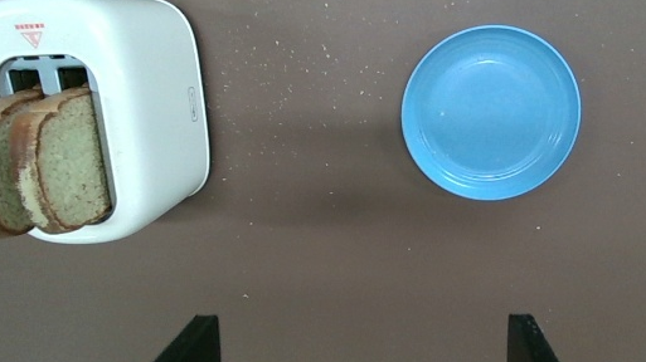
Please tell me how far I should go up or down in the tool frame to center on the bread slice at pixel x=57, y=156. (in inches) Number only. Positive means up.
1.2
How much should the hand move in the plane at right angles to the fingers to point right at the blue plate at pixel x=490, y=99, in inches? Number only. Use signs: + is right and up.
(4.6, 2.9)
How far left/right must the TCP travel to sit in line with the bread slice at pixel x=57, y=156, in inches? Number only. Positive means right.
-9.8
